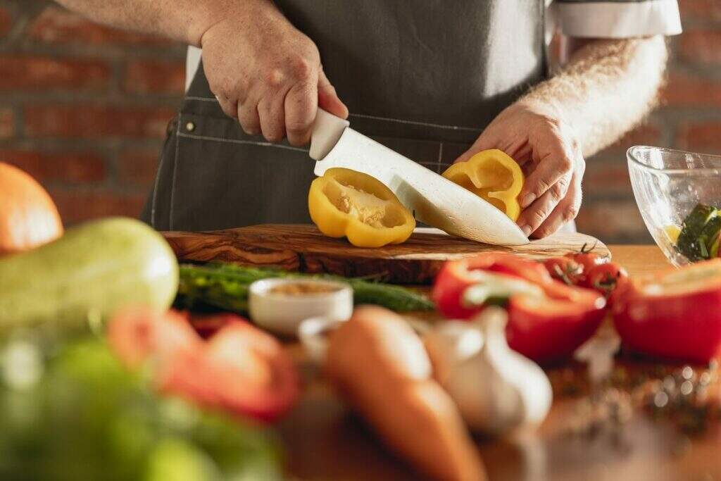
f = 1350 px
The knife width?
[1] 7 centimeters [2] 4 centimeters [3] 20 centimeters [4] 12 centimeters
2
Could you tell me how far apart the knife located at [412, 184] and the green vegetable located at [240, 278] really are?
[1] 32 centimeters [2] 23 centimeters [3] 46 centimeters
1
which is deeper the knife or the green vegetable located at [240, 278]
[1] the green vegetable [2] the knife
2
